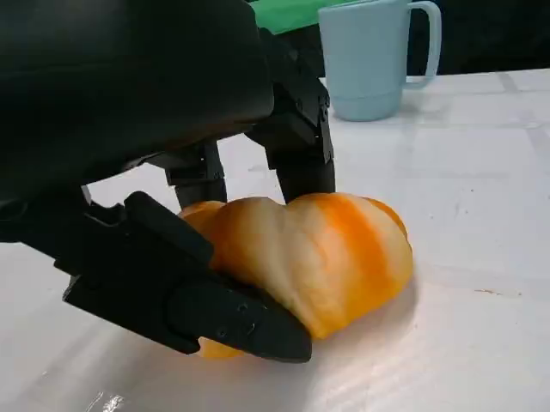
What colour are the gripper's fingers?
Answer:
Black
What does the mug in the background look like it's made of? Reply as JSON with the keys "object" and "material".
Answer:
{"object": "mug", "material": "plastic or ceramic"}
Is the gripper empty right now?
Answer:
No, it's holding something.
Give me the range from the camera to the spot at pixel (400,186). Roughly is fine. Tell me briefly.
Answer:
About 22 cm from the camera.
